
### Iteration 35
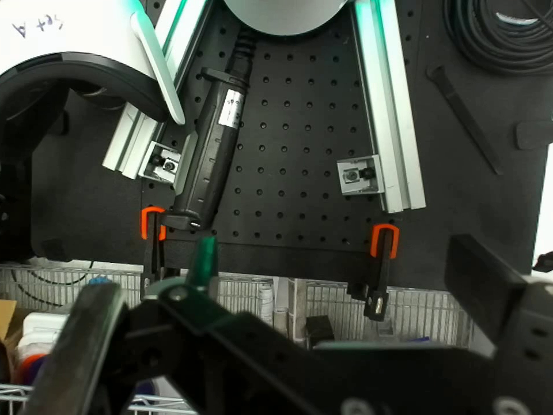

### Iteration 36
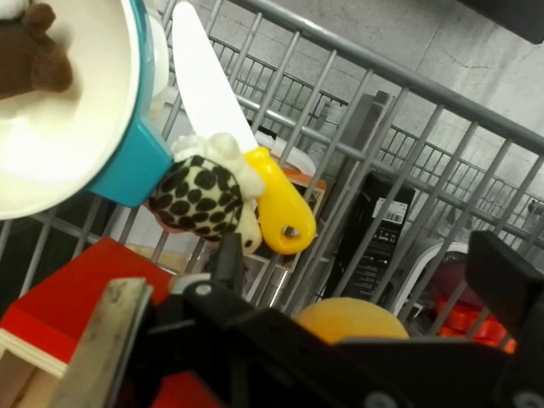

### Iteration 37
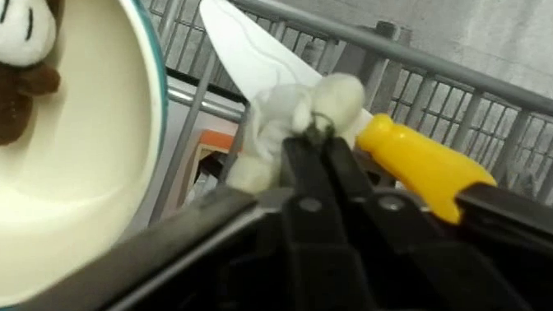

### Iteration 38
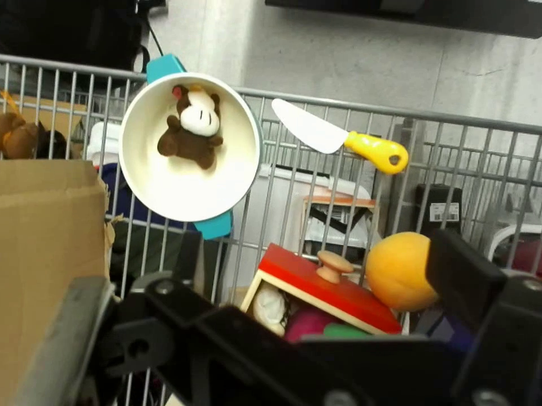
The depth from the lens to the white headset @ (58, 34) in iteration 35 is 327mm.
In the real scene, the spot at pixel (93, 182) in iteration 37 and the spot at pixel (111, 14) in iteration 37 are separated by 65mm, point to point.
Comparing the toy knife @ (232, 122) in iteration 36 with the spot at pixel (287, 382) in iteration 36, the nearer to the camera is the spot at pixel (287, 382) in iteration 36.
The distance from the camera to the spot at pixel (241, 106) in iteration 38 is 344mm.
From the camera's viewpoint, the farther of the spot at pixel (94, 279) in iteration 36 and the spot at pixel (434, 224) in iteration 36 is the spot at pixel (434, 224) in iteration 36.
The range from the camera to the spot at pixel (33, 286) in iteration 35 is 1304mm.
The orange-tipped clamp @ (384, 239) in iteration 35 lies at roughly 476mm from the camera.
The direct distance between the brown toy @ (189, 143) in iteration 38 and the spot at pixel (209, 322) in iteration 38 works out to 301mm.
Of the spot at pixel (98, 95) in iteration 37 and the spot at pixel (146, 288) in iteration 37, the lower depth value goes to the spot at pixel (146, 288) in iteration 37.
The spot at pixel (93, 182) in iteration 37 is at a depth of 223mm.
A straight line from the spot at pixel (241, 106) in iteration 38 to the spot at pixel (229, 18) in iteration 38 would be 862mm long.
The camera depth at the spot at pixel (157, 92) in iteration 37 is 170mm.
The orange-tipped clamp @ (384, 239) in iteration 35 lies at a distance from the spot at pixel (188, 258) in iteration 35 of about 233mm.
